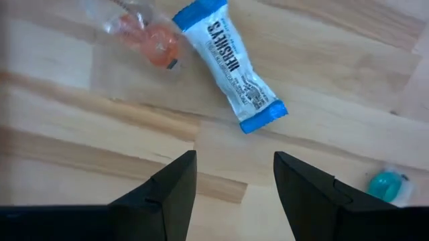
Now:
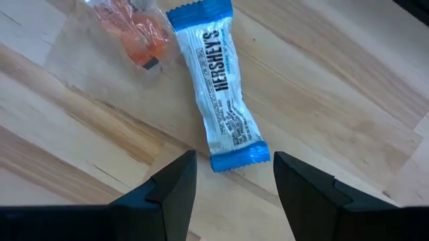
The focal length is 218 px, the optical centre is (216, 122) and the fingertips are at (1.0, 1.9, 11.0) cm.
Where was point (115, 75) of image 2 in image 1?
[147, 81]
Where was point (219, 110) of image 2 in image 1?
[237, 86]
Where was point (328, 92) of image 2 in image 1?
[327, 41]
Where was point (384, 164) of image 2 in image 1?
[388, 88]
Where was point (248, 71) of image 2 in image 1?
[251, 44]
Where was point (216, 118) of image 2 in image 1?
[238, 94]
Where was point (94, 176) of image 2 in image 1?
[154, 160]
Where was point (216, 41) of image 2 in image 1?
[220, 30]
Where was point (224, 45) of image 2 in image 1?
[227, 32]
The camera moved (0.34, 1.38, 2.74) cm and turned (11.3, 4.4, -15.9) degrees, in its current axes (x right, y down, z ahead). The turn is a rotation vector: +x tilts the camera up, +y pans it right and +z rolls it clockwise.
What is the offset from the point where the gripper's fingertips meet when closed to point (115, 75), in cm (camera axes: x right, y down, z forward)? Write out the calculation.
In image 1: (147, 81)
Lens distortion: small
Without the rotation = (147, 81) rotated by (-11.3, -4.4, 15.9) degrees = (138, 104)
Disparity in y = 104 - 75 = 29 px
Pixels from centre = 104 - 122 = -18 px
Depth = (focal length · move down - pixels from centre · move ahead) / disparity = (218 · 1.38 - (-18) · 2.74) / 29 = (300.84 - (-49.32)) / 29 = 350.16 / 29 = 12.1 cm
Right of the camera = (x - centre x) · depth / focal length = (115 - 216) · 12.1 / 218 = -5.6 cm
Down from the camera = (y - centre y) · depth / focal length = (75 - 122) · 12.1 / 218 = -2.6 cm
From the fingertips = (right, down, depth) - fingertips = (-5.6, -2.6, 12.1) - (1.0, 1.9, 11.0) = (-6.6, -4.5, 1.1) cm
Between the fingers? no
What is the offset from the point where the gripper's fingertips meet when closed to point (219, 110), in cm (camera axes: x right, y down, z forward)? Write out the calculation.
In image 1: (237, 86)
Lens distortion: small
Without the rotation = (237, 86) rotated by (-11.3, -4.4, 15.9) degrees = (223, 134)
Disparity in y = 134 - 110 = 24 px
Pixels from centre = 134 - 122 = 12 px
Depth = (focal length · move down - pixels from centre · move ahead) / disparity = (218 · 1.38 - 12 · 2.74) / 24 = (300.84 - 32.88) / 24 = 267.96 / 24 = 11.2 cm
Right of the camera = (x - centre x) · depth / focal length = (219 - 216) · 11.2 / 218 = 0.2 cm
Down from the camera = (y - centre y) · depth / focal length = (110 - 122) · 11.2 / 218 = -0.6 cm
From the fingertips = (right, down, depth) - fingertips = (0.2, -0.6, 11.2) - (1.0, 1.9, 11.0) = (-0.8, -2.5, 0.2) cm
Between the fingers? no
